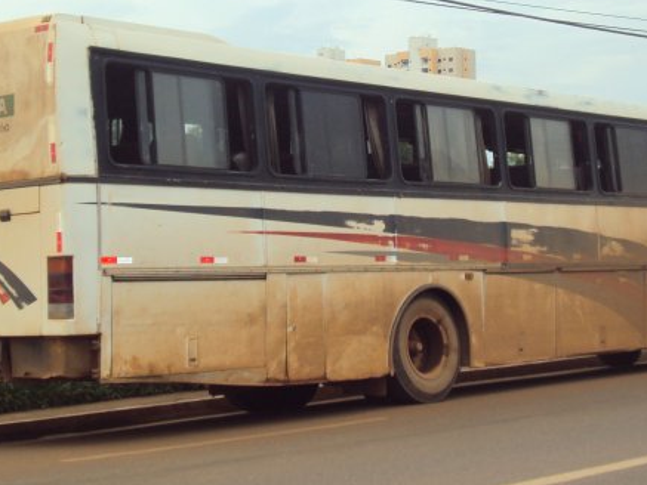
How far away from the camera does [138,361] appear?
34.2 ft

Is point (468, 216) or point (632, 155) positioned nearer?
point (468, 216)

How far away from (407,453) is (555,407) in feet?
11.1

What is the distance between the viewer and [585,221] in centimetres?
1525

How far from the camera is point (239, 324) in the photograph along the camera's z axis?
1123 centimetres

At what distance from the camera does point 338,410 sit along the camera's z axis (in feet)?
43.0

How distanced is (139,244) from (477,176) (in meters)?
4.77

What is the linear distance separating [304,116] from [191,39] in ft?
4.60

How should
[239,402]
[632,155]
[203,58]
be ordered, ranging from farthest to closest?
[632,155], [239,402], [203,58]

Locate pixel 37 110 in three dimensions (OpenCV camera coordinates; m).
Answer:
(-2.35, -1.09, 10.30)

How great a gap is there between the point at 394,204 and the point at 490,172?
1715mm

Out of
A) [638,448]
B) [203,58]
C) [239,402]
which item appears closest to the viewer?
[638,448]

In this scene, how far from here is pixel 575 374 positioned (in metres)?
17.0

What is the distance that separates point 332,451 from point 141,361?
73.8 inches

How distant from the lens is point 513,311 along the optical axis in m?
14.1

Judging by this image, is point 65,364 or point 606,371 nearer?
point 65,364

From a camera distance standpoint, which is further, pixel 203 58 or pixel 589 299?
pixel 589 299

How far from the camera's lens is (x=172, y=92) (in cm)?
1092

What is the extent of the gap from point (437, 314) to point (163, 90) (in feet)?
13.7

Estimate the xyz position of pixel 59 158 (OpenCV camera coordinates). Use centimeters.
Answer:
(-213, -68, 1011)

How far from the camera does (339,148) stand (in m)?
12.4

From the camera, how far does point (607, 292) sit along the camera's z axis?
1550 cm

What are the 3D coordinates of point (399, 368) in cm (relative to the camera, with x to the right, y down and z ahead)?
(78, 130, 1278)
